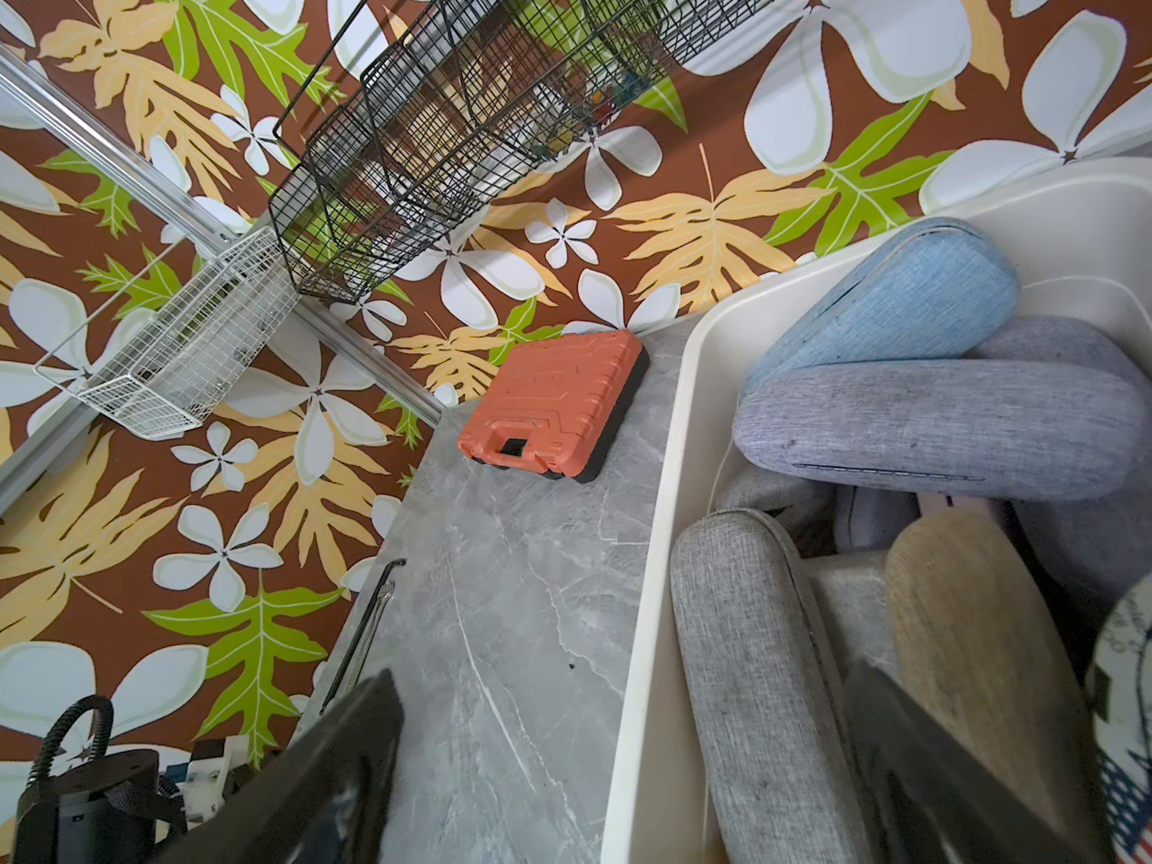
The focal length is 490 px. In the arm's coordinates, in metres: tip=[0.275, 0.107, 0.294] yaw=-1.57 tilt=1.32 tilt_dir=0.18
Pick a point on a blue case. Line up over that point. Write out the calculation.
Blue case: at (927, 297)
Spot straight below the gripper: (833, 825)
Offset right in the image: about 0.111 m
Offset up in the image: about 0.171 m
Image right, in the arm's axes = (cos(yaw), sin(yaw)) = (cos(-1.57), sin(-1.57)) = (0.001, -1.000)
Image up, in the arm's axes = (-sin(yaw), cos(yaw)) = (1.000, 0.001)
Move = offset right * image right + offset up * image up = 0.111 * (0.001, -1.000) + 0.171 * (1.000, 0.001) = (0.171, -0.111) m
Target = tip + move = (0.275, 0.107) + (0.171, -0.111) = (0.446, -0.004) m
Distance to move = sqrt(0.171^2 + (-0.111)^2) = 0.204 m
Lined up to begin with (within 0.02 m)? 0.204 >= 0.02, so no
